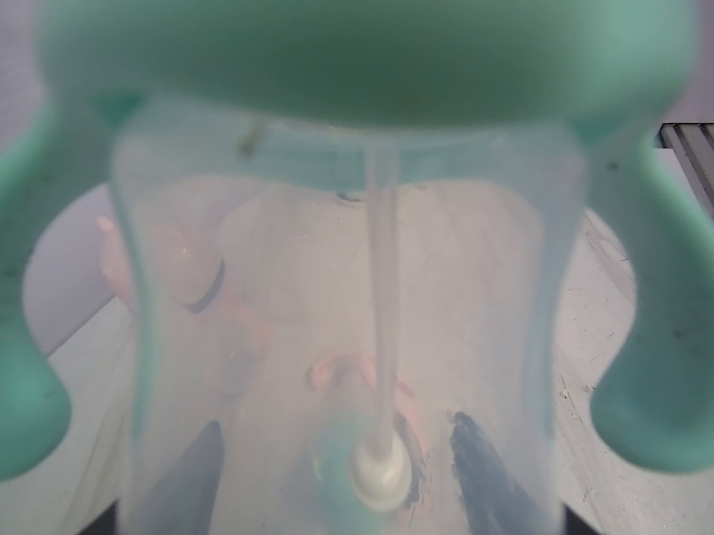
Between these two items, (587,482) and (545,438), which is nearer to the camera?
(587,482)

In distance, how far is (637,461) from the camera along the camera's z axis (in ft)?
0.301

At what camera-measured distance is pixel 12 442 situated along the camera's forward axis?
0.064m

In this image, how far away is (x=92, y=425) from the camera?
306mm

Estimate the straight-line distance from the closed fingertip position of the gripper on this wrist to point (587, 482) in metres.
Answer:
0.234

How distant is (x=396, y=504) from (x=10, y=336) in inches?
7.30

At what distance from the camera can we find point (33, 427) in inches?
2.66

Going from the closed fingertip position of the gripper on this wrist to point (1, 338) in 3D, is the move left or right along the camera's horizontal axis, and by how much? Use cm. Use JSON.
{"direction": "left", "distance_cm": 6.3}

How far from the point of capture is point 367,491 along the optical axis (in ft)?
0.213

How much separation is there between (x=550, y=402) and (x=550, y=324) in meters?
0.076

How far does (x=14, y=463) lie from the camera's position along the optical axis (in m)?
0.068

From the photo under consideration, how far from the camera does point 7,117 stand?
322 mm

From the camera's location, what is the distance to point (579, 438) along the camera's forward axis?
0.803ft

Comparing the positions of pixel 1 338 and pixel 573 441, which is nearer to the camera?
pixel 1 338

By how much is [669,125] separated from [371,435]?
0.679m

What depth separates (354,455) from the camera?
0.249 ft

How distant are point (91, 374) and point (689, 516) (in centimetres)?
55.5

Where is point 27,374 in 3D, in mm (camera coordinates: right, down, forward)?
(-69, 21, 59)

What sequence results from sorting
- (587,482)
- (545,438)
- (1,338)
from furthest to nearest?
(545,438) > (587,482) > (1,338)

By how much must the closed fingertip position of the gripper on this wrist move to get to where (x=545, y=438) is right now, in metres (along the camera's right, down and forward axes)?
(0.155, 0.080, 0.157)

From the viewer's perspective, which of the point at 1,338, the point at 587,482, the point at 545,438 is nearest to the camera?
the point at 1,338

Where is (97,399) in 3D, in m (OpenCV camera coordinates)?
(-0.294, 0.140, 0.325)

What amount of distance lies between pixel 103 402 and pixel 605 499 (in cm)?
46.5

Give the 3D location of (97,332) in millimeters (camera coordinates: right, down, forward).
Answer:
(-352, 83, 391)

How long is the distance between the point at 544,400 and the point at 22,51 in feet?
2.117
